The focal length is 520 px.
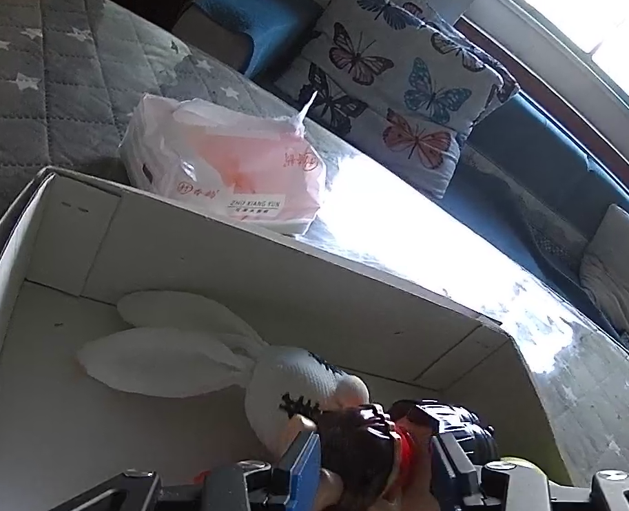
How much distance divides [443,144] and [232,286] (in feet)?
4.538

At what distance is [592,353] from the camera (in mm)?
532

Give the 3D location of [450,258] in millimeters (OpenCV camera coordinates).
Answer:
(132, 2, 488)

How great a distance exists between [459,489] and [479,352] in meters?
0.221

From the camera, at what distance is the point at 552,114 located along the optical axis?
6.447 ft

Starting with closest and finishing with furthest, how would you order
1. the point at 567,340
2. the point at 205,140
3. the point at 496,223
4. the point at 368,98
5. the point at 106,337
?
the point at 106,337
the point at 205,140
the point at 567,340
the point at 368,98
the point at 496,223

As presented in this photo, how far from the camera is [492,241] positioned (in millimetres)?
1501

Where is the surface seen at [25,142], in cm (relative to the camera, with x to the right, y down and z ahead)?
(-18.9, -7.8, 29.4)

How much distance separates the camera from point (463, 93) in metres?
1.494

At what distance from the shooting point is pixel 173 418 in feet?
0.694

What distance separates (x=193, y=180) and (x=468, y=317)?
172 mm

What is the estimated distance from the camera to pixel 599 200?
5.915 ft

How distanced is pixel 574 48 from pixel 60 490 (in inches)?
106.45

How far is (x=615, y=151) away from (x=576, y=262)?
592 mm

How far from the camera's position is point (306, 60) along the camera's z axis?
1.443 meters

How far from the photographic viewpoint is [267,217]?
0.311 meters

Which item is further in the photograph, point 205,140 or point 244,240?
point 205,140

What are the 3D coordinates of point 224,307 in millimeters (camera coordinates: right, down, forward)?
(-42, 23, 236)

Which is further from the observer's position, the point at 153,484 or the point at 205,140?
the point at 205,140

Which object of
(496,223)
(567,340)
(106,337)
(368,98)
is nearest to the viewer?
(106,337)

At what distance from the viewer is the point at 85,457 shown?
7.01 inches

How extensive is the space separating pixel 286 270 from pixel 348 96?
1298 millimetres
